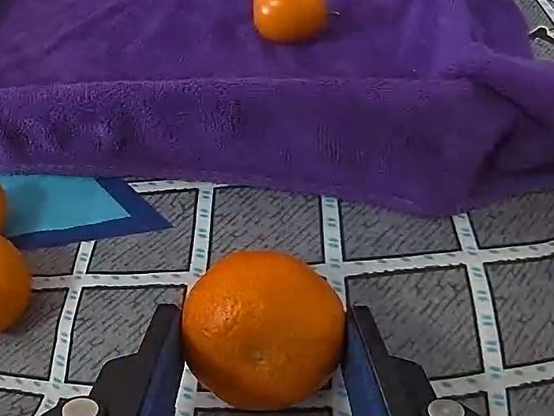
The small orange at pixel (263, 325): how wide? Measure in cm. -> 3.5
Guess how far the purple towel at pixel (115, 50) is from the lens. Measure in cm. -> 23.3
